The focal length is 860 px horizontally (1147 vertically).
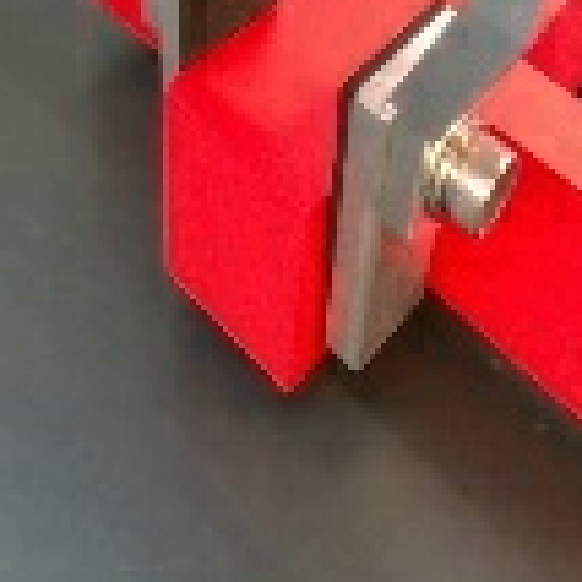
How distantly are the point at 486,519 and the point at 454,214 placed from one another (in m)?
0.041

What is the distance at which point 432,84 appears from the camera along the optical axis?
0.117m

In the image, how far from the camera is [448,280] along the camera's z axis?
0.162 metres

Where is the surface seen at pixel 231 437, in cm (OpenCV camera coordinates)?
(-1.0, 1.9, 14.6)

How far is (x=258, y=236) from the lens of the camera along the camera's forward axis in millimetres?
143

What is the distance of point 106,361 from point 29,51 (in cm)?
7.6

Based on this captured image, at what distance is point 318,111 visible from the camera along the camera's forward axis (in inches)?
5.70

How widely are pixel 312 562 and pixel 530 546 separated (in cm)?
3.6

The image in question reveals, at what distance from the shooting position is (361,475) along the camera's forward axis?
144 mm

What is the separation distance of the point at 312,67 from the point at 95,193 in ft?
0.173

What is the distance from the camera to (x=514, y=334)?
0.515ft

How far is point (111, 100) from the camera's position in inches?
7.61

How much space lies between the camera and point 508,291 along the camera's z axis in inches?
6.09

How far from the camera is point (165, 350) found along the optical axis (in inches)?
6.11

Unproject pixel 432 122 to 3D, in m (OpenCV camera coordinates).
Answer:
(0.019, -0.017, 0.119)

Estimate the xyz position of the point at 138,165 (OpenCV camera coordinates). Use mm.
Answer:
(-33, -20, 182)

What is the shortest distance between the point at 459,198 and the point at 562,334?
0.037 m

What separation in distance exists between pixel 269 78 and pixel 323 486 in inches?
2.07
